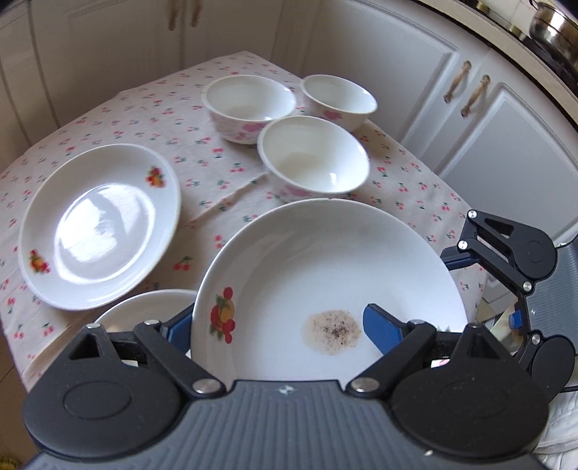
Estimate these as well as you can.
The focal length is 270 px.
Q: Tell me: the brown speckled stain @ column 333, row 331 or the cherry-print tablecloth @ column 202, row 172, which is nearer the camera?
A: brown speckled stain
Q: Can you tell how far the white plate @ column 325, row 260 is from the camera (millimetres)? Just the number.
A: 168
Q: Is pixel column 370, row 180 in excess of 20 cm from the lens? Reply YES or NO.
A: YES
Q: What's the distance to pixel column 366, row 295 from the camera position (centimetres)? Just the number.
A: 16.6
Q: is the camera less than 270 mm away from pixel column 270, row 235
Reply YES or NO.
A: YES
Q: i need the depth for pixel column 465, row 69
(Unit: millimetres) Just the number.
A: 445
